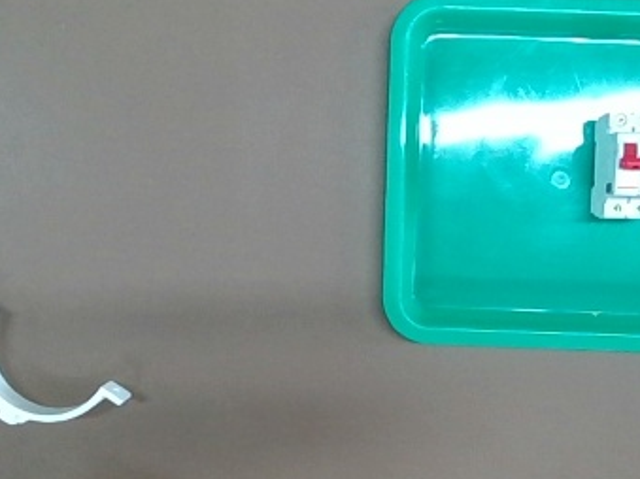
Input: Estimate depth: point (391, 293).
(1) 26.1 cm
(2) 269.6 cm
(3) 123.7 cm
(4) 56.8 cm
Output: 4
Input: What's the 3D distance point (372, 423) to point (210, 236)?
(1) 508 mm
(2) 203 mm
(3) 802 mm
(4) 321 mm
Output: 2
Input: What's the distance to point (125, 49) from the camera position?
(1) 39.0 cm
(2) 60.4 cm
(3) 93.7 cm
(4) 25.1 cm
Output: 2
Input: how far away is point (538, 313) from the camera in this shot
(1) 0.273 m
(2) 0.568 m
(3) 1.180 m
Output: 2
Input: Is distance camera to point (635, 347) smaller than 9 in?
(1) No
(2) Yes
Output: 1
